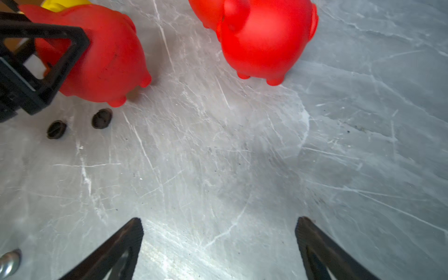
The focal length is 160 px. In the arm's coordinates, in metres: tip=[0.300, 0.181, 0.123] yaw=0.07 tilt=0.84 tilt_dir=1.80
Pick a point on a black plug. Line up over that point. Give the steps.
Black plug: pixel (102, 118)
Spot straight below the gripper: (236, 213)
Offset right in the picture ≈ -0.232 m
Offset up in the picture ≈ 0.141 m
Picture right, in the arm's axes = (cos(yaw), sin(yaw)) = (cos(0.07), sin(0.07)) = (0.998, 0.070)
Picture up, in the arm's axes = (-sin(yaw), cos(yaw)) = (-0.070, 0.998)
Move = offset right * picture right + offset up * picture up = -0.232 * (0.998, 0.070) + 0.141 * (-0.070, 0.998) = (-0.241, 0.124) m
Target = tip + move = (0.300, 0.181) + (-0.241, 0.124) = (0.059, 0.305) m
Length of the move = sqrt((-0.241)^2 + 0.124^2) = 0.271 m
Lined up before moving (within 0.02 m)? 0.271 >= 0.02, so no
